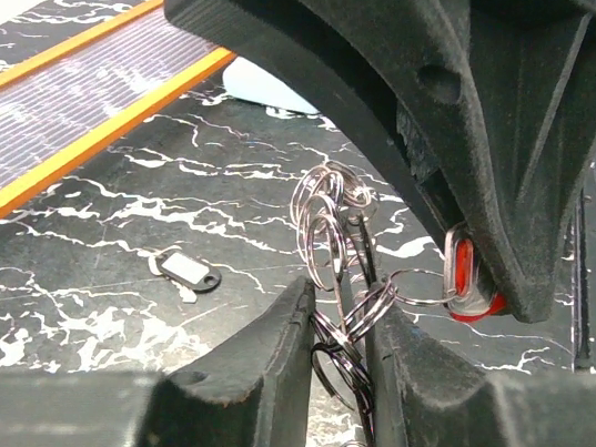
The nearer to the camera, of the spot at (47, 60) and the spot at (531, 32), is the spot at (531, 32).
The camera sees the spot at (454, 89) at a depth of 9 cm.
The distance of the spot at (531, 32) from the spot at (501, 342) is about 21 cm.
Between the spot at (454, 89) and the spot at (477, 89), the distance is 2 cm.
Comparing the spot at (501, 342) and the spot at (477, 89), the more distant object is the spot at (501, 342).
